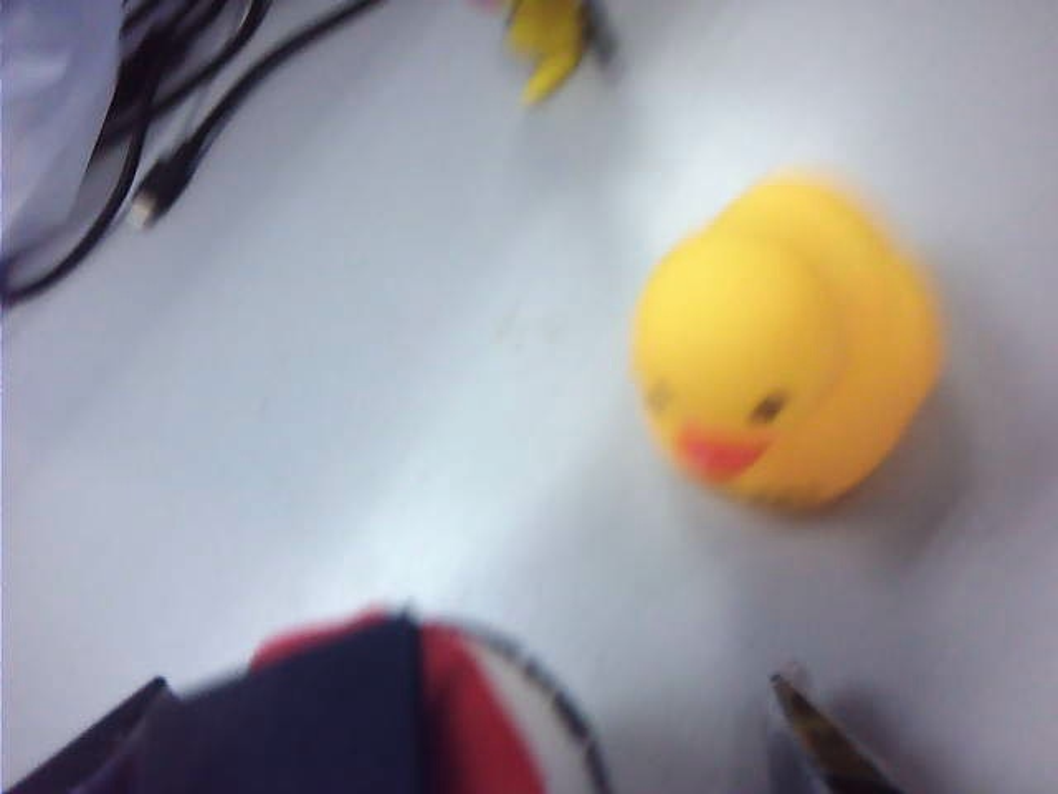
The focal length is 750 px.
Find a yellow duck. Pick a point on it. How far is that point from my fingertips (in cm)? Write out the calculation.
Where the fingertips would meet: at (468, 687), depth ≈ 9.6 cm
Yellow duck: at (784, 341), depth ≈ 9.1 cm
Ahead = object depth - fingertip depth = 9.1 - 9.6 = -0.5 cm
Right of the fingertips ≈ 3.9 cm
Down from the fingertips ≈ -4.4 cm
Distance = √(ahead² + right² + down²) = √((-0.5)² + 3.9² + (-4.4)²) = 5.9 cm
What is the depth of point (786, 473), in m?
0.105
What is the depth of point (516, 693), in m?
0.084
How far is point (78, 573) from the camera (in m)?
0.190
